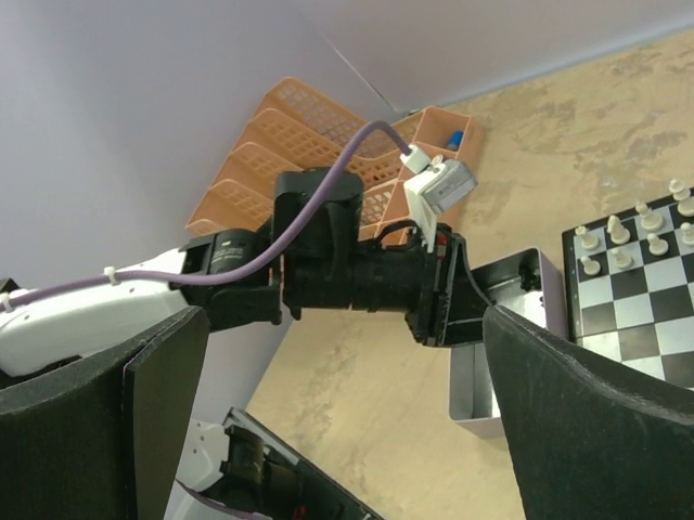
Operator: Is the separation between the point at (x=297, y=496) and the camera under 39 cm? Return a boolean.
Robot: false
Operator: What distance separates the point at (x=423, y=206) from the camera (cm)? Round it.
Robot: 37 cm
Operator: Where along the depth axis is the point at (x=429, y=137), counting from the camera (cm)? Round it.
Robot: 80 cm
